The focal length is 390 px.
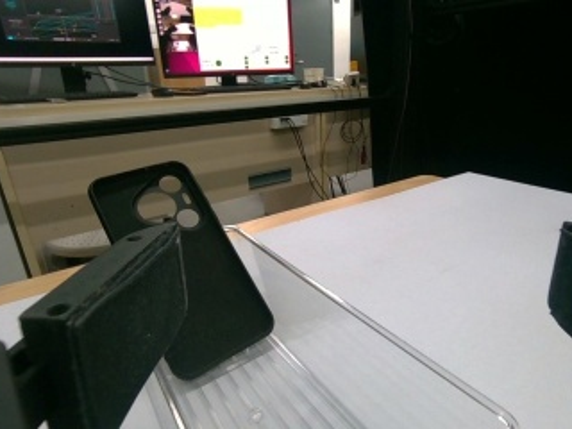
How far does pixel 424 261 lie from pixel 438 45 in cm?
136.9

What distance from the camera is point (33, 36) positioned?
4.927ft

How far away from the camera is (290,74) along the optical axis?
1.926 m

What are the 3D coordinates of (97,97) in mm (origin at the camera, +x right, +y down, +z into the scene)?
(-701, -439, 1521)

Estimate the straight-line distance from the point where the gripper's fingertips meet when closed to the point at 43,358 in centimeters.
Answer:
7.8

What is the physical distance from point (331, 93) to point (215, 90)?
1.648 ft

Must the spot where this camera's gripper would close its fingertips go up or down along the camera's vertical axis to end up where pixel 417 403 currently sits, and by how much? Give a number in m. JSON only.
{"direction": "down", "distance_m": 0.089}

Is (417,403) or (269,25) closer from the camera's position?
(417,403)

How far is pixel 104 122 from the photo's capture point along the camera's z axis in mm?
1040

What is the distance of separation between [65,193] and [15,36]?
63.2 centimetres

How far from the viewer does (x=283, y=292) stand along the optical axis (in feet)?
0.910

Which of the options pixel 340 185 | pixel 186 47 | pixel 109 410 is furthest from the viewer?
pixel 340 185

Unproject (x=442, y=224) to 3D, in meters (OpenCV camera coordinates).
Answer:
(0.208, 0.013, 0.496)

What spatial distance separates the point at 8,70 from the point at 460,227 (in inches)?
79.76

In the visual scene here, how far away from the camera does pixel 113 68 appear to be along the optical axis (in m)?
1.967

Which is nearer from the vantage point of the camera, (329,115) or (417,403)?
(417,403)

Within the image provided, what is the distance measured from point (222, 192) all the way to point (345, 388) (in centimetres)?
143.6

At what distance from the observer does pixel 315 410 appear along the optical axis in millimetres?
230

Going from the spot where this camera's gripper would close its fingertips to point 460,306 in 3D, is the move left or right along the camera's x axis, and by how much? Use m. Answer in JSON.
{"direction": "right", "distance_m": 0.129}

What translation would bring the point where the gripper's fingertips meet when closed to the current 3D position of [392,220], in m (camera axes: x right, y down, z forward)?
(0.125, 0.001, 0.410)

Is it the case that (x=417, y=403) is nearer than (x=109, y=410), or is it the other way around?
(x=109, y=410)

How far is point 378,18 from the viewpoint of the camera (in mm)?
1429

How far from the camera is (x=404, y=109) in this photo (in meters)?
1.504

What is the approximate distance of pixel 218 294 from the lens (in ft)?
0.970

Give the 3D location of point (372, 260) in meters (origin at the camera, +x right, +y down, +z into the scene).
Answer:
(0.095, 0.050, 0.416)

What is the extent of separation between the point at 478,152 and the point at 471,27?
0.449 metres

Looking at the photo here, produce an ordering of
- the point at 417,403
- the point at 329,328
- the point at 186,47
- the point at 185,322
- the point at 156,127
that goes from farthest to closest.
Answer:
1. the point at 186,47
2. the point at 156,127
3. the point at 185,322
4. the point at 329,328
5. the point at 417,403
